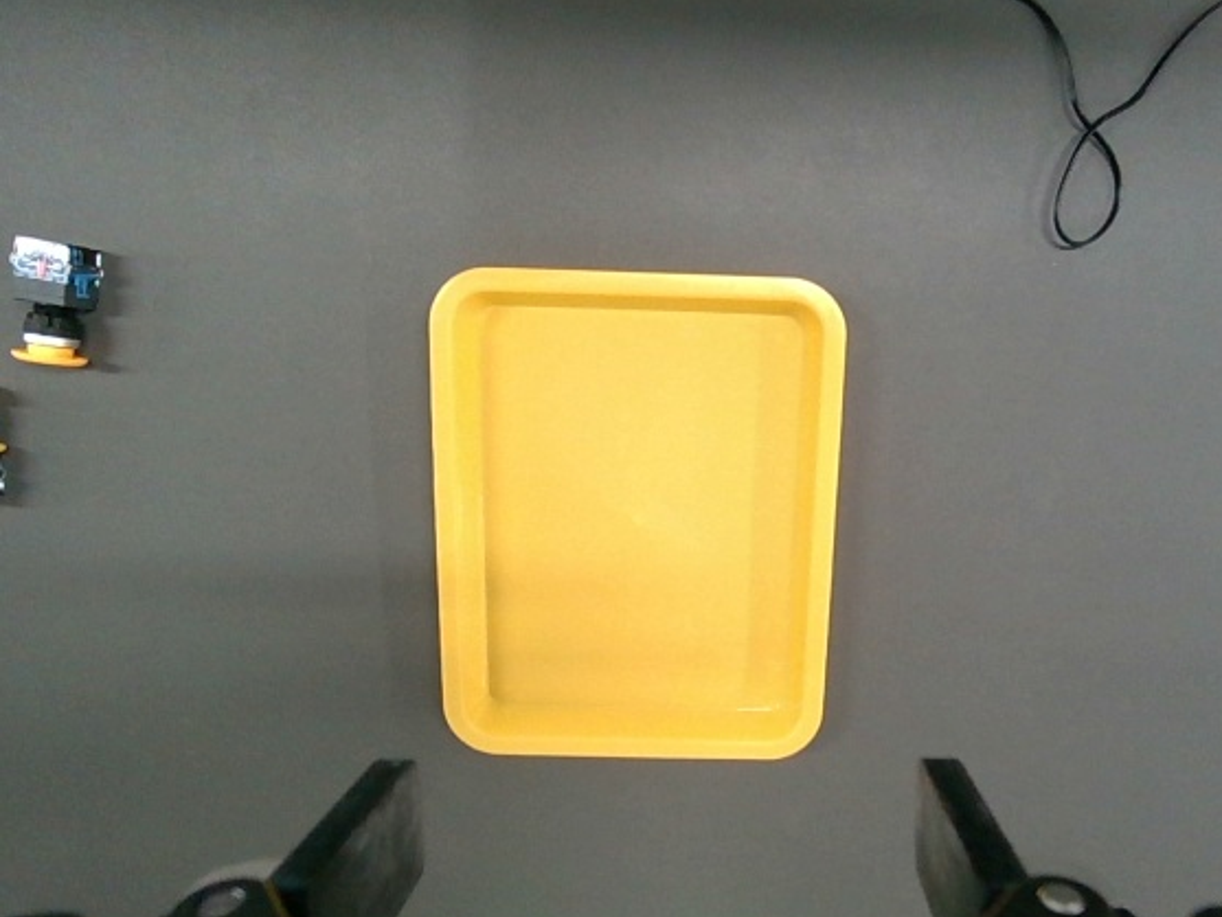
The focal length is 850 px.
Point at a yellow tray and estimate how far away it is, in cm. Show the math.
Location: (637, 510)
Opposite edges: (628, 758), (638, 273)
Span in the image = √((638 - 628)² + (758 - 273)²) = 485 px
Actual span ≈ 33.7 cm
Distance = focal length · actual span / span in the image = 850 · 33.7 / 485 = 59.1 cm
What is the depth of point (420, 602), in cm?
60.8
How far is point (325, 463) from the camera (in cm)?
58.6
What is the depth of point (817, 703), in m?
0.597
